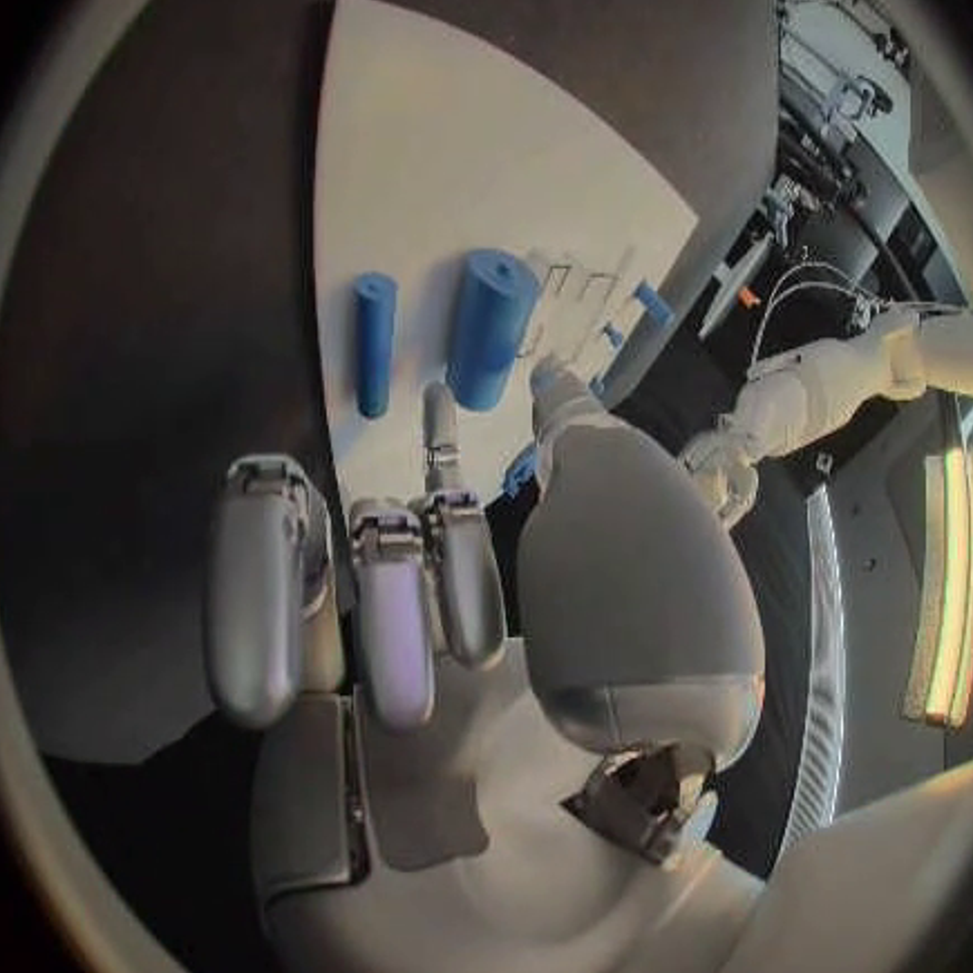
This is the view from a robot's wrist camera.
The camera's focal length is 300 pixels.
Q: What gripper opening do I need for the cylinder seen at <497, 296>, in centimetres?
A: 3.0
